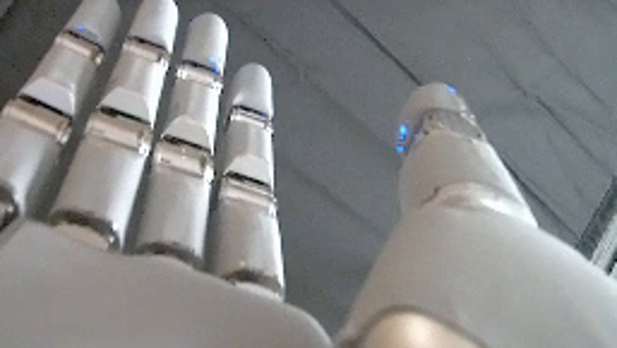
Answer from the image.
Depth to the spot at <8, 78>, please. approx. 0.467 meters
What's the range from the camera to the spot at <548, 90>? approx. 0.785 meters
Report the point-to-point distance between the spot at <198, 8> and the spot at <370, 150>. approx. 0.259 meters
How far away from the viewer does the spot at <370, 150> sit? approx. 0.663 meters
